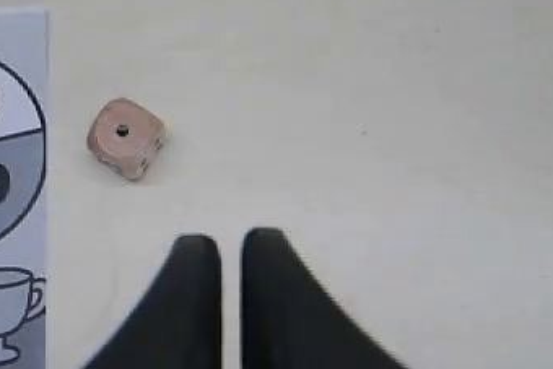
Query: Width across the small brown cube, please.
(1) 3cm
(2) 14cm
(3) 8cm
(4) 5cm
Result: 1
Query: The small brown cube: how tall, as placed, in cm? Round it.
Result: 3cm
